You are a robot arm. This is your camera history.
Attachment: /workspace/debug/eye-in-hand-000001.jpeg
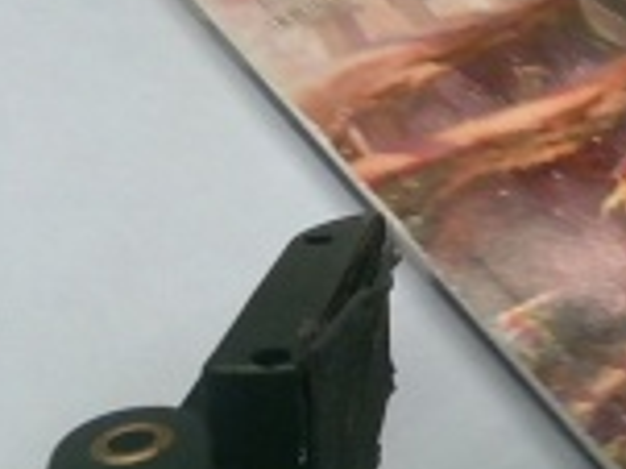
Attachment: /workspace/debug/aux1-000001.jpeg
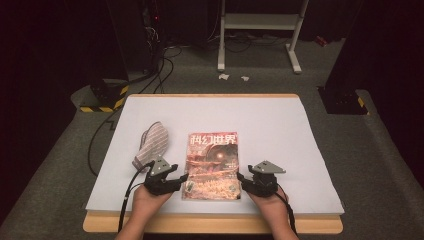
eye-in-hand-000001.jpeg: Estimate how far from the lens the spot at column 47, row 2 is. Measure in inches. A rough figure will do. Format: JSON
{"answer_in": 8}
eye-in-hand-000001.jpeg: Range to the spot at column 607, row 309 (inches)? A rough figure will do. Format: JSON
{"answer_in": 6}
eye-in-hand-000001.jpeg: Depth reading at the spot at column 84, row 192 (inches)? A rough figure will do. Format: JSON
{"answer_in": 7}
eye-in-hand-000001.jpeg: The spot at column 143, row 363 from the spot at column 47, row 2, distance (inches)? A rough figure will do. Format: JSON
{"answer_in": 4}
